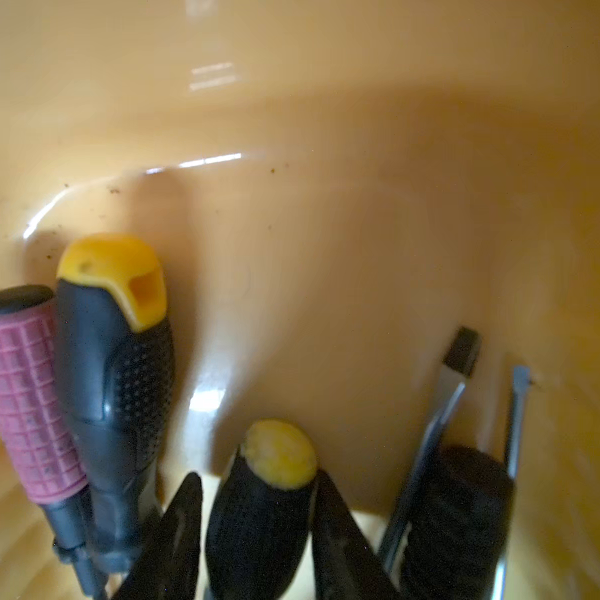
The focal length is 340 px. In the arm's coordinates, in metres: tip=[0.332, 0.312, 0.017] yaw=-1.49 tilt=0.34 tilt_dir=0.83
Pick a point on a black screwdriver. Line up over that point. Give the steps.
Black screwdriver: pixel (276, 451)
Spot straight below the gripper: (252, 489)
Error right in the image ~ 0.007 m
Error up in the image ~ 0.017 m
Image right, in the arm's axes = (cos(yaw), sin(yaw)) = (cos(-1.49), sin(-1.49)) = (0.081, -0.997)
Image up, in the arm's axes = (-sin(yaw), cos(yaw)) = (0.997, 0.081)
Move = error right * image right + error up * image up = 0.007 * (0.081, -0.997) + 0.017 * (0.997, 0.081) = (0.018, -0.006) m
Target = tip + move = (0.332, 0.312) + (0.018, -0.006) = (0.350, 0.306) m
Distance to move = sqrt(0.018**2 + (-0.006)**2) = 0.019 m
Lined up already (within 0.02 m)? 0.019 < 0.02, so yes
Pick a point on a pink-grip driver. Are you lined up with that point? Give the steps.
Pink-grip driver: pixel (23, 396)
Spot straight below the gripper: (252, 489)
Error right in the image ~ -0.052 m
Error up in the image ~ 0.031 m
Image right, in the arm's axes = (cos(yaw), sin(yaw)) = (cos(-1.49), sin(-1.49)) = (0.081, -0.997)
Image up, in the arm's axes = (-sin(yaw), cos(yaw)) = (0.997, 0.081)
Move = error right * image right + error up * image up = -0.052 * (0.081, -0.997) + 0.031 * (0.997, 0.081) = (0.027, 0.054) m
Target = tip + move = (0.332, 0.312) + (0.027, 0.054) = (0.359, 0.366) m
Distance to move = sqrt(0.027**2 + 0.054**2) = 0.060 m
Lined up (within 0.02 m)? 0.060 >= 0.02, so no
